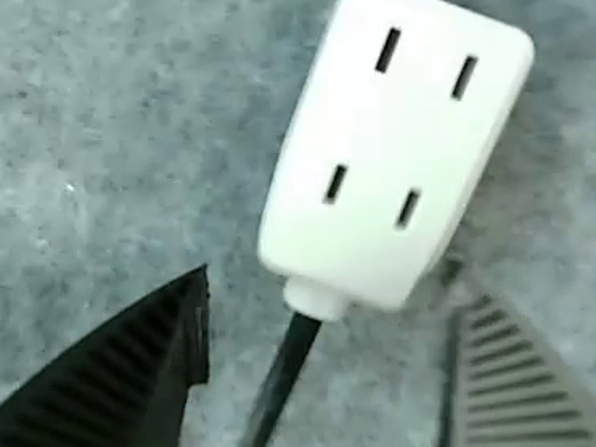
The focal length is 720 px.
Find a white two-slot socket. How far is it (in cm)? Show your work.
Location: (416, 79)
Edge pixels: (323, 318), (446, 2)
Size in the image = √((446 − 323)² + (318 − 2)²) = 339 px
True size ≈ 5.5 cm
Distance = focal length × true size ÷ size in the image = 720 × 5.5 ÷ 339 = 11.7 cm
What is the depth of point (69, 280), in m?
0.149
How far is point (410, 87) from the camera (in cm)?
10.7
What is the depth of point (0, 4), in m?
0.122
